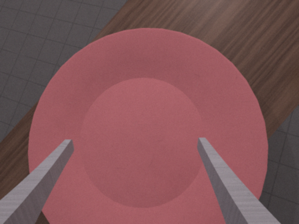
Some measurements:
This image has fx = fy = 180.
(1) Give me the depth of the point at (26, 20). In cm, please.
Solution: 28 centimetres
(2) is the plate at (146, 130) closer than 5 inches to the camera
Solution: no
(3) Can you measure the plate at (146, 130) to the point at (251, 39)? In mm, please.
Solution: 167 millimetres
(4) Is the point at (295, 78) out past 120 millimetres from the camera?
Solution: yes
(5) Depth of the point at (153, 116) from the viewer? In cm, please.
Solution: 22 centimetres
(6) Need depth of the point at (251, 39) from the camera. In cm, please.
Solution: 22 centimetres
